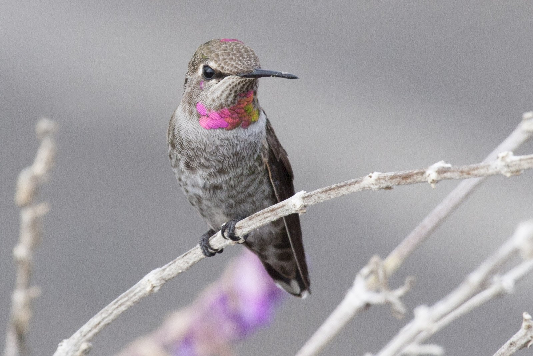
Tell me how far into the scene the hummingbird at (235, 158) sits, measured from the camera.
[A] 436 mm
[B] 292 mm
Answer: B
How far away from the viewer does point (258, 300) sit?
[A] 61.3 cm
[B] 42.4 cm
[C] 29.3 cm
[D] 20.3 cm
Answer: C
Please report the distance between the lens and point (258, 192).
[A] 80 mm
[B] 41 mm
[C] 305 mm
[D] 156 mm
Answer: C
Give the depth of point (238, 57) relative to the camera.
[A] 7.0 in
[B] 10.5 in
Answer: B
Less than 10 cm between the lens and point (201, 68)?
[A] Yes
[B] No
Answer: B
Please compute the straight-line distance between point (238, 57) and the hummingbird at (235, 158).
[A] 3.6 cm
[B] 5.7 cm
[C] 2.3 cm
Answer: A
